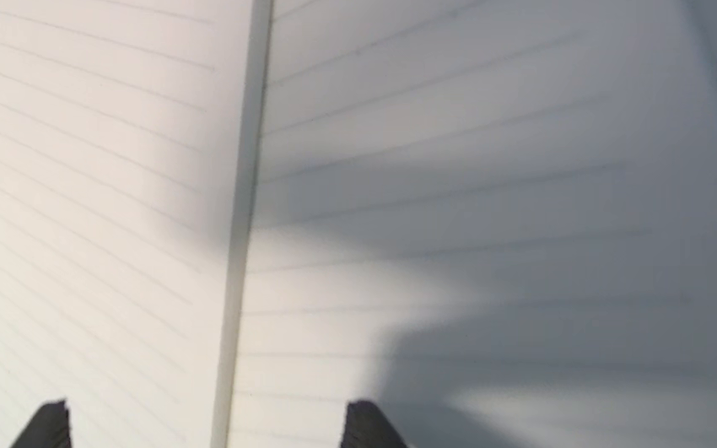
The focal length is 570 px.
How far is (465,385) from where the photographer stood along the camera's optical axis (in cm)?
10.7

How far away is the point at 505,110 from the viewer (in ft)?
0.298

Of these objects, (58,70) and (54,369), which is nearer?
(58,70)

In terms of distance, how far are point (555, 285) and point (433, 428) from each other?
3.3cm

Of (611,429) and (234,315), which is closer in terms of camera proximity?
(611,429)

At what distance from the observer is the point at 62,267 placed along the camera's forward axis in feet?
0.471

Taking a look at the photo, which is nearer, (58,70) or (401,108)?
(401,108)

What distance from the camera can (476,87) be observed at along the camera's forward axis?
0.300 ft

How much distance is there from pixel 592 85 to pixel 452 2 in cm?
2.1

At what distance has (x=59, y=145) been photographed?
13.2cm

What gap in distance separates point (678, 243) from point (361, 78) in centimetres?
4.6

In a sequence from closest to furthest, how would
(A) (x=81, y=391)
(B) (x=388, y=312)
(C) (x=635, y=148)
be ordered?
(C) (x=635, y=148) → (B) (x=388, y=312) → (A) (x=81, y=391)

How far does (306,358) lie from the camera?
0.120 metres

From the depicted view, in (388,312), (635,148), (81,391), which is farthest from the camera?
(81,391)

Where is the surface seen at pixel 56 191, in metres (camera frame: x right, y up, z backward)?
(-0.079, 0.007, -0.136)

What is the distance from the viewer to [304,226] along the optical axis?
111 mm

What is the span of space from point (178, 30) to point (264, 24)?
2.0cm

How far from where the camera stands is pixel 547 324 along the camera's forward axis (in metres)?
0.099

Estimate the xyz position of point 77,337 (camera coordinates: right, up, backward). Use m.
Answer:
(-0.077, -0.030, -0.149)

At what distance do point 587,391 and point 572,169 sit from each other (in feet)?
0.100

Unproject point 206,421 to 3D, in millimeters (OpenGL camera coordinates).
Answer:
(-35, -42, -132)

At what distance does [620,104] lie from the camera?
85mm

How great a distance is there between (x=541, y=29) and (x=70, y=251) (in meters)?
0.118
